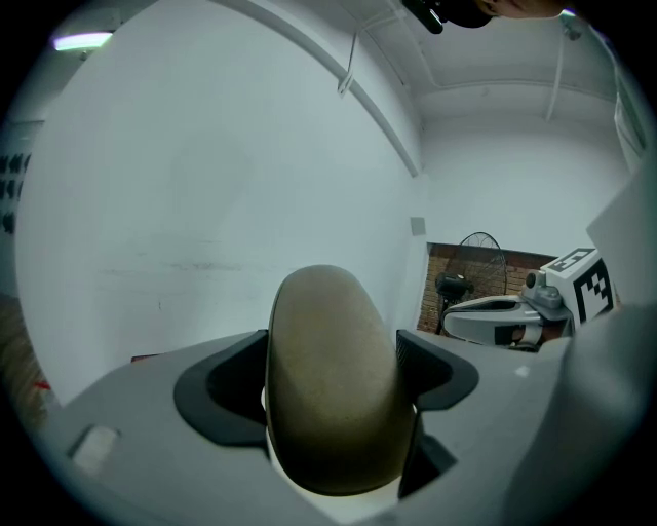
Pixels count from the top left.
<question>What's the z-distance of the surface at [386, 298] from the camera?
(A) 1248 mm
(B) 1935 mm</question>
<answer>(A)</answer>
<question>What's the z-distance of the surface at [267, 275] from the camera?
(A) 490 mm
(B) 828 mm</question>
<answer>(A)</answer>
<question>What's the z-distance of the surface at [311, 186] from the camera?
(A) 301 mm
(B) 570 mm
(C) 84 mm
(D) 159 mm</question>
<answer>(B)</answer>
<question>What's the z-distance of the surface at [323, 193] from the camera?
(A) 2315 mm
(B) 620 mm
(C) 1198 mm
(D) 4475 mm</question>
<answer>(B)</answer>
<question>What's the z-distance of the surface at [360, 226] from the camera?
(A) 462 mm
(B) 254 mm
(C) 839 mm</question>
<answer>(C)</answer>
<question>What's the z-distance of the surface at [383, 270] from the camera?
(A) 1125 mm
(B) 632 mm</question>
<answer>(A)</answer>
